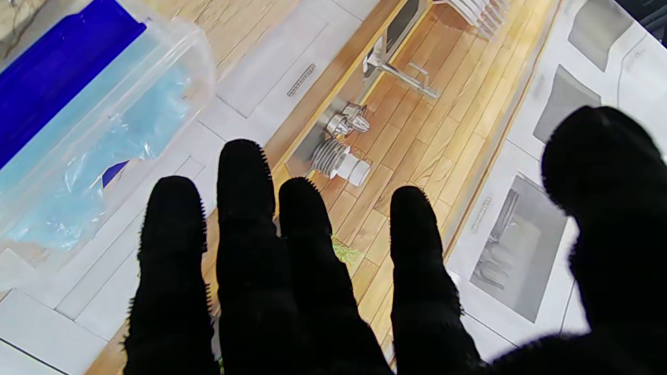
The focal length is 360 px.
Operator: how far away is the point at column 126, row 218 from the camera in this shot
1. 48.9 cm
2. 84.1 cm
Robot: 1
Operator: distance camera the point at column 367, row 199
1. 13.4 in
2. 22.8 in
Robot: 2
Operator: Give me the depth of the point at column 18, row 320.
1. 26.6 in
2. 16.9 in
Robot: 2
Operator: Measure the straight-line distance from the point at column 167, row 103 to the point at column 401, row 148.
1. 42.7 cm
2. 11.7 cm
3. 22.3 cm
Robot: 1
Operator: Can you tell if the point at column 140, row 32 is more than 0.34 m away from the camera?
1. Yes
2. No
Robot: 2
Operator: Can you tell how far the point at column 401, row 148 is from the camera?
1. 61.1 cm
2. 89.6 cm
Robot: 1
